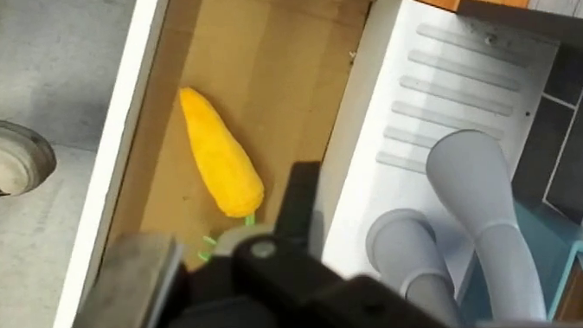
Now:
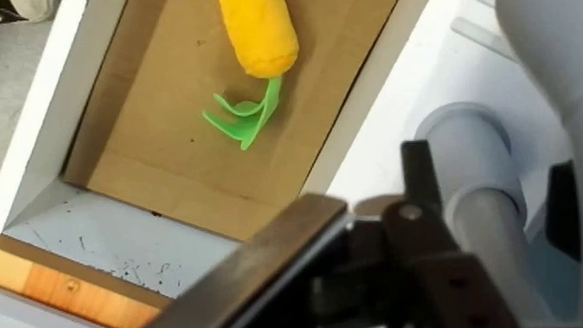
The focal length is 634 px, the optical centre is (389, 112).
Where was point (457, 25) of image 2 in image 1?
[380, 157]
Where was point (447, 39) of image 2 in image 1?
[375, 169]
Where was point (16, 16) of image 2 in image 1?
[0, 193]
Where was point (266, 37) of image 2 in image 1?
[239, 187]
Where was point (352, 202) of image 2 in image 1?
hidden
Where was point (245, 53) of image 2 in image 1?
[224, 201]
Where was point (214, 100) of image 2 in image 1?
[205, 241]
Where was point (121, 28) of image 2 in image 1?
[121, 201]
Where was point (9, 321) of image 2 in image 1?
out of view
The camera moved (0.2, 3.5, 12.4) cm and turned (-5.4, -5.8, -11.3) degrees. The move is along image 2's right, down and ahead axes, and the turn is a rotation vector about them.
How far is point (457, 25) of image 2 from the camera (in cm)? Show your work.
Same point in image 1: (380, 157)
Lens distortion: small
Corrected for the turn = (380, 157) rotated by (5.4, 5.8, 11.3) degrees = (441, 101)
Disparity in y = 101 - 25 = 76 px
Pixels from centre = 101 - 112 = -11 px
Depth = (focal length × move down - pixels from centre × move ahead) / disparity = (634 × 3.5 - (-11) × 12.4) / 76 = (2219 - (-136.4)) / 76 = 2355.4 / 76 = 31.0 cm
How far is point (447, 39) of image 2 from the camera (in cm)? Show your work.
Same point in image 1: (375, 169)
Lens distortion: small
Corrected for the turn = (375, 169) rotated by (5.4, 5.8, 11.3) degrees = (434, 112)
Disparity in y = 112 - 39 = 73 px
Pixels from centre = 112 - 112 = 0 px
Depth = (focal length × move down - pixels from centre × move ahead) / disparity = (634 × 3.5 - 0 × 12.4) / 73 = (2219 - 0) / 73 = 2219 / 73 = 30.4 cm
